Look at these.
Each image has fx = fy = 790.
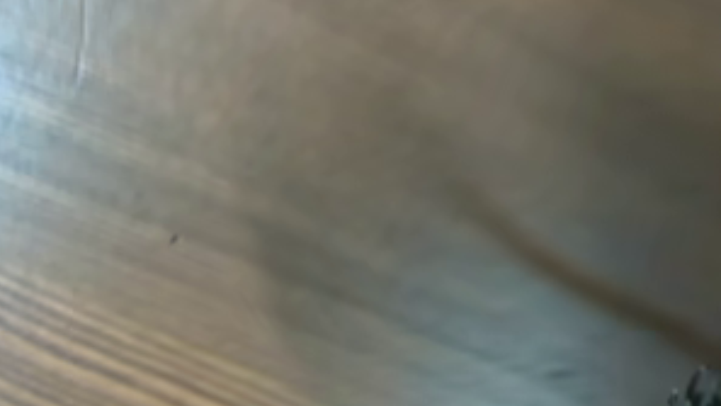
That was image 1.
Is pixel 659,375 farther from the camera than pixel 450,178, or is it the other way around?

Pixel 659,375

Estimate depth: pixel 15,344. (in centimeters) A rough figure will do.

21 cm

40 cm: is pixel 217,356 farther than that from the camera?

No

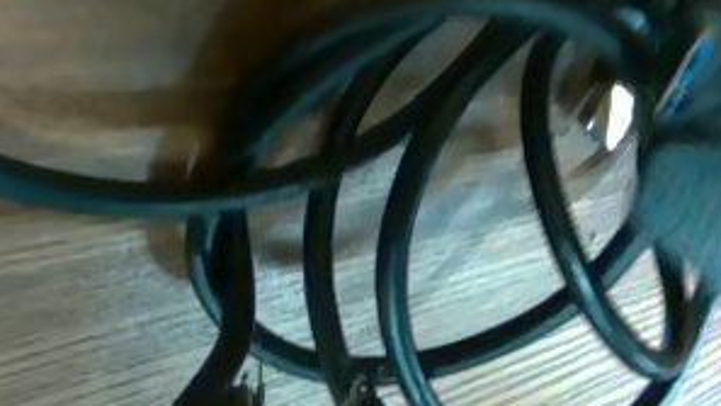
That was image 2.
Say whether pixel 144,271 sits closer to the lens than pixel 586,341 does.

Yes

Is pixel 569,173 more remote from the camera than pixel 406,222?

Yes

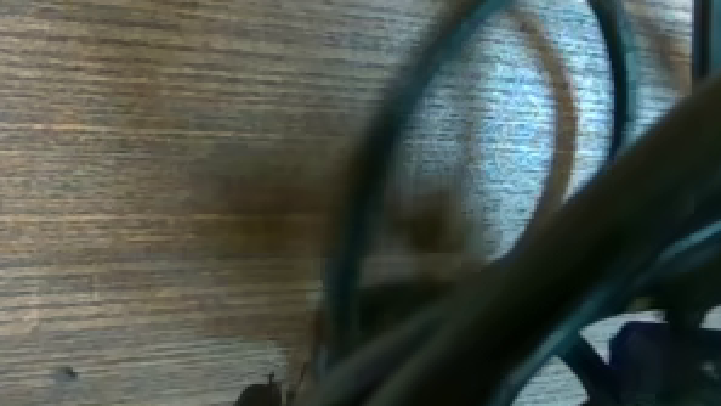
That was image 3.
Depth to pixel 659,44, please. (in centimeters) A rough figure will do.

18 cm

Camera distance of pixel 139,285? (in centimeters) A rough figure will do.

14 cm

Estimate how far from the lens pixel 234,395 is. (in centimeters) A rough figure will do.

15 cm

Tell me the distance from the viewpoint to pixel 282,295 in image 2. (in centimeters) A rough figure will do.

16 cm

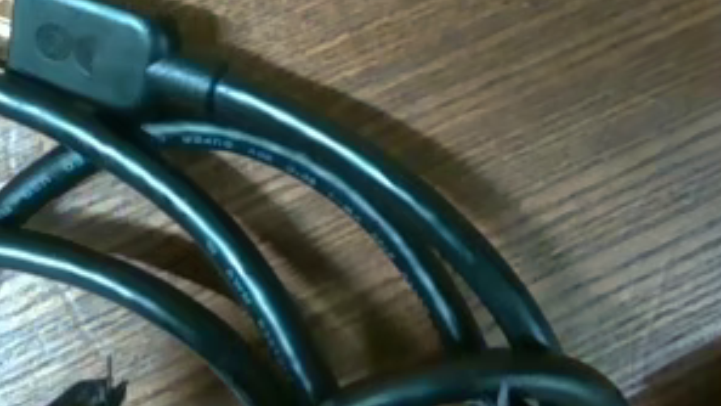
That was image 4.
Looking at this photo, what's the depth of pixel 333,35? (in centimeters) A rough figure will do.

12 cm

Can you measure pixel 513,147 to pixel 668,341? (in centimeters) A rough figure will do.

4 cm

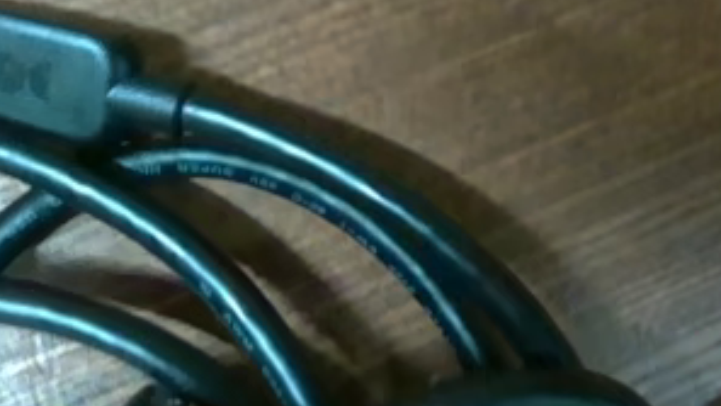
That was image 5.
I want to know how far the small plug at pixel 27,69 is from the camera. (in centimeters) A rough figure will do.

10 cm

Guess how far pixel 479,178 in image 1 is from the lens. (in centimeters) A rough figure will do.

18 cm

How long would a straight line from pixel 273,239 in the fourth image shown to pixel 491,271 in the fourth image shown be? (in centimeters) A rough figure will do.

3 cm

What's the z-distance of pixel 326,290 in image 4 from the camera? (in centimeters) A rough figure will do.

12 cm

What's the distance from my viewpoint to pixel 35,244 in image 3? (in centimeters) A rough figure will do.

12 cm

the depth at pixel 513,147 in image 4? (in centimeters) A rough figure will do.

12 cm

